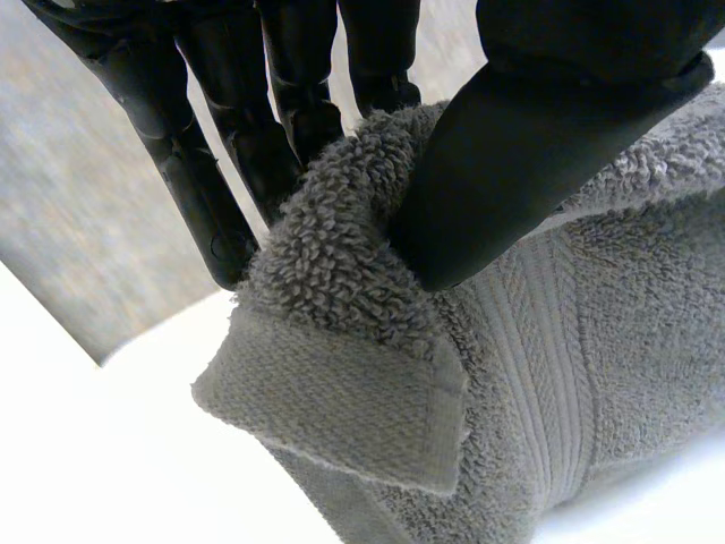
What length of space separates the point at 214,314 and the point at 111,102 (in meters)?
0.343

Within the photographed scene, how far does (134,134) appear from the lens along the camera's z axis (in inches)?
25.66

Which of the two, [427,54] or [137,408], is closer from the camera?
[137,408]

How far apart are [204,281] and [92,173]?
9.19 inches

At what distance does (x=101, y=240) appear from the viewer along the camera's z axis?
0.685m

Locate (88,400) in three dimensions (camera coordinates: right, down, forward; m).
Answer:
(-0.393, 0.179, 0.631)

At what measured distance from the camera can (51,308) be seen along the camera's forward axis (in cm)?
69.2

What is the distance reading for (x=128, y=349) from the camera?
731 mm

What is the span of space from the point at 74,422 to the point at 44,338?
14.5 centimetres

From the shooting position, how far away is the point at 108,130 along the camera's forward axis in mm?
640

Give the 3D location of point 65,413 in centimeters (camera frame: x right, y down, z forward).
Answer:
(-40.1, 18.4, 59.1)

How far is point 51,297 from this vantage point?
2.253 ft

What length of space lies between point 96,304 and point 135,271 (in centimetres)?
8.1

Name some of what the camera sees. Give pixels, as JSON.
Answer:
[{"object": "terry cloth", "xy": [532, 373]}]

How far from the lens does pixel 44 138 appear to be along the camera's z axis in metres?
0.616

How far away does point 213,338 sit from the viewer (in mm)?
656
